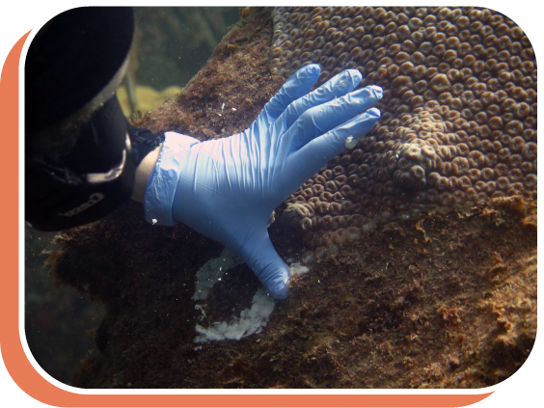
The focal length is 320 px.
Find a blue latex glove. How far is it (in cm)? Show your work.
Location: (259, 167)
Endpoints: (167, 225), (375, 86)
Size in the image = √((375 - 167)² + (225 - 86)²) = 250 px
Physical size ≈ 20.5 cm
Distance = focal length · physical size / size in the image = 320 · 20.5 / 250 = 26.2 cm
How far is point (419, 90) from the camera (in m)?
0.251
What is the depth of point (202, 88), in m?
0.318
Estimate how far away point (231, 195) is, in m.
0.264
